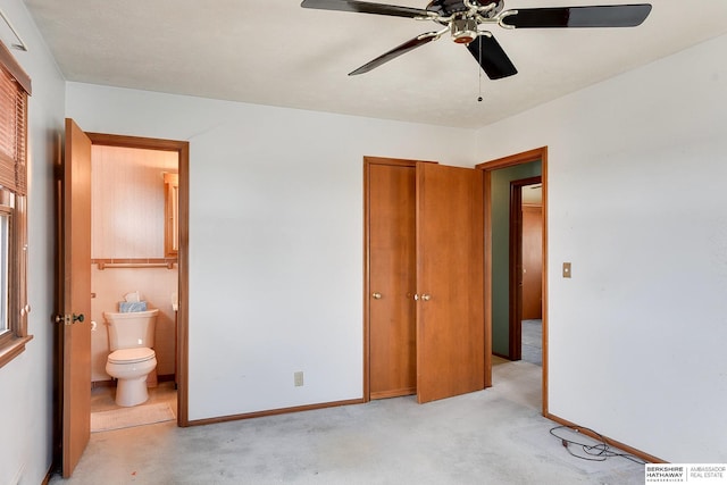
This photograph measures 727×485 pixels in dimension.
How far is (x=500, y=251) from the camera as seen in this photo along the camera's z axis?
508 centimetres

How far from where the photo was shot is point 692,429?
93.2 inches

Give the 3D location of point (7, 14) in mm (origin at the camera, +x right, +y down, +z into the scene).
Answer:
(-1439, -923, 1733)

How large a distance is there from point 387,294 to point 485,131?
179cm

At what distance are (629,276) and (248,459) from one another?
8.65ft

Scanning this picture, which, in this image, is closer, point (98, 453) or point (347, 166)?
point (98, 453)

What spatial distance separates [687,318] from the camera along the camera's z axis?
7.89 feet

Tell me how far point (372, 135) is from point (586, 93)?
165 cm

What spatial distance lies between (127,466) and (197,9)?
254cm

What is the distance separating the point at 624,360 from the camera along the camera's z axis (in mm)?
2734

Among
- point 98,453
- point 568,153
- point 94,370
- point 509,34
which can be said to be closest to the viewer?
point 509,34

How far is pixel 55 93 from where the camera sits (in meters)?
2.58

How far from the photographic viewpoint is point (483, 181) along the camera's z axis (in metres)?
4.03

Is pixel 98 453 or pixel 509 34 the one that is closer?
pixel 509 34

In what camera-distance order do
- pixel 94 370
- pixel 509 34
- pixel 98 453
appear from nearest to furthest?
pixel 509 34, pixel 98 453, pixel 94 370

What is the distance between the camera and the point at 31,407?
2090mm

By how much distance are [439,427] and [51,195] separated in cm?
291

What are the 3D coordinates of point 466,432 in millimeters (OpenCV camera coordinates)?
(723, 1334, 3016)

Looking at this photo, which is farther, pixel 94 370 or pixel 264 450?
pixel 94 370

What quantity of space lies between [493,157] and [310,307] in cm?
211

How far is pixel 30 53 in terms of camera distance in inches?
81.4

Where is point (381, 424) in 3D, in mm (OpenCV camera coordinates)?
(130, 1339, 3160)

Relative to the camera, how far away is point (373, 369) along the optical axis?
3.71 m
